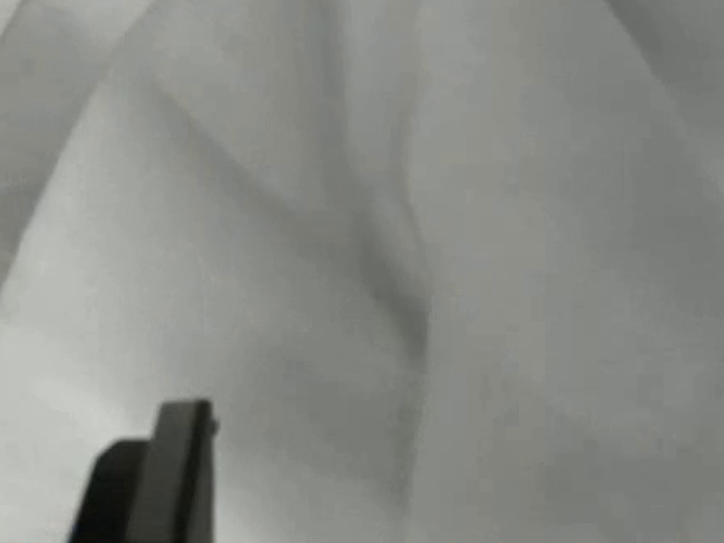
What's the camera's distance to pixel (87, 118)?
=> About 188 millimeters.
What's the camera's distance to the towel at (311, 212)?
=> About 197 millimeters.
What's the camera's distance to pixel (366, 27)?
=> About 223 millimeters.
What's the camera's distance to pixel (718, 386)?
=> About 178 millimeters.
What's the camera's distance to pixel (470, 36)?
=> About 211 millimeters.
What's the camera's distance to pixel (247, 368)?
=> About 183 millimeters.
